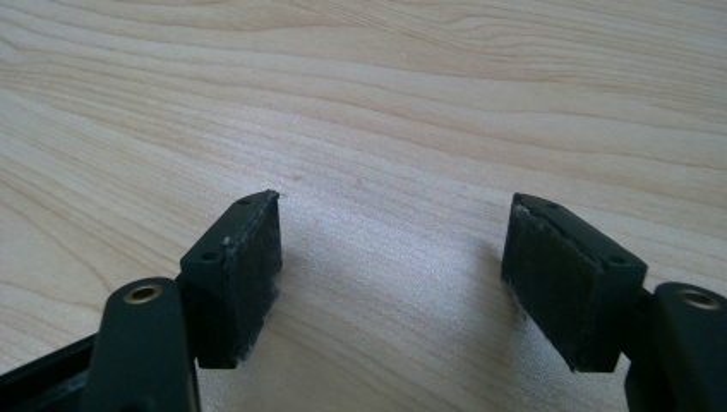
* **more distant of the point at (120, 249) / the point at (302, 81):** The point at (302, 81)
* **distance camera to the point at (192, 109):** 13.3 centimetres
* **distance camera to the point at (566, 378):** 9.1 centimetres
